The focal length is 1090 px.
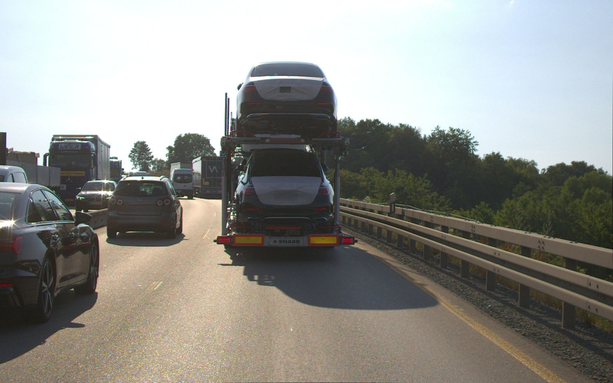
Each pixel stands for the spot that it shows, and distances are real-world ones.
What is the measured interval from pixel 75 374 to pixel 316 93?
11.7 m

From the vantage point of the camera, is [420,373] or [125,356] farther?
[125,356]

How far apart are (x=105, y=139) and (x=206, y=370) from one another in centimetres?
5612

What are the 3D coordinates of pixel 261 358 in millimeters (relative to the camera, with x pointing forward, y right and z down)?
(9282, -367, 1443)

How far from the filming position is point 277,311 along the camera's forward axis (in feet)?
41.7

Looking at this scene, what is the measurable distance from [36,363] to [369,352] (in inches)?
113

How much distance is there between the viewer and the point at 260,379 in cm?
830

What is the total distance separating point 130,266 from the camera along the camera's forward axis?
60.6 ft

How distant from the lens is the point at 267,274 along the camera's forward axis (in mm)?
17401

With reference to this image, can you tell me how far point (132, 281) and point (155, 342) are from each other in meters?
6.07

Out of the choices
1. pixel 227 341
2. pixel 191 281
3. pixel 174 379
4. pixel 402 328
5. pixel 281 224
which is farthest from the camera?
pixel 281 224

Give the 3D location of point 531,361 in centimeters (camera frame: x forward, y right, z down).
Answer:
(916, 190, 145)

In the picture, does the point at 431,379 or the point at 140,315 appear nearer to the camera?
the point at 431,379

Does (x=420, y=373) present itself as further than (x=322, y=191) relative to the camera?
No

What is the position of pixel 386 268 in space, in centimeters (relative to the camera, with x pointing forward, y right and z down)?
(1867, 141, 137)

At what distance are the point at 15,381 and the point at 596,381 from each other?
4329 millimetres

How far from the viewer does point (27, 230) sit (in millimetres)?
10044

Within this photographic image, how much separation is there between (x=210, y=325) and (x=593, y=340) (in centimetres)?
384

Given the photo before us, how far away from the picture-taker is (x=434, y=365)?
29.7ft

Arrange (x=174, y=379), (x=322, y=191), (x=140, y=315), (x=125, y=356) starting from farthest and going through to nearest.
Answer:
(x=322, y=191) > (x=140, y=315) > (x=125, y=356) > (x=174, y=379)

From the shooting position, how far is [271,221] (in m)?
19.6

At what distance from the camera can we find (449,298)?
13.8 m

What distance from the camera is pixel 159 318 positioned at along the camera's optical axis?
11887 millimetres
